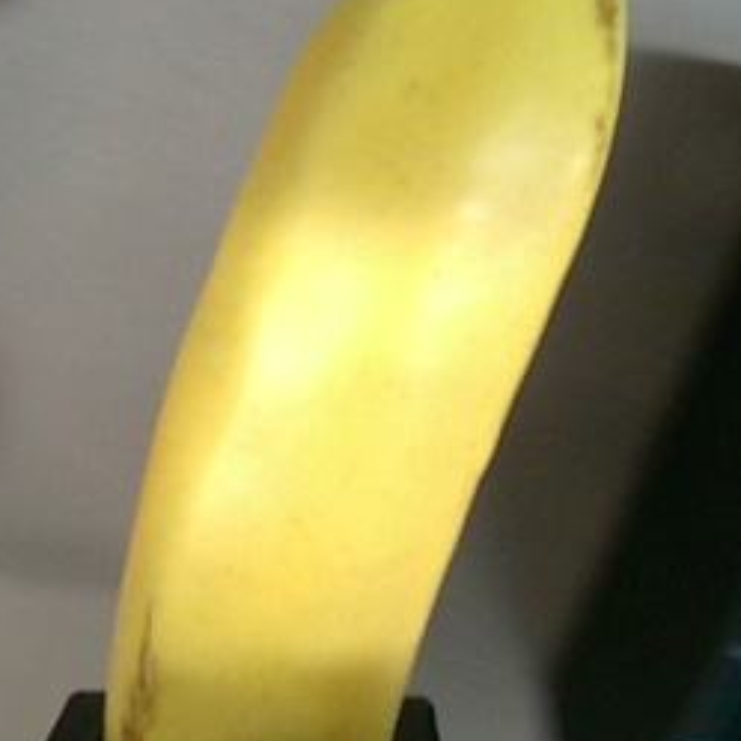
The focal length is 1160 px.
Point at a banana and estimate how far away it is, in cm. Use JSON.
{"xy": [412, 209], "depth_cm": 11.8}
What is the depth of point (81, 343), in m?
0.34
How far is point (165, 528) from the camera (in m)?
0.13
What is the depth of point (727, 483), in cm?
28.9
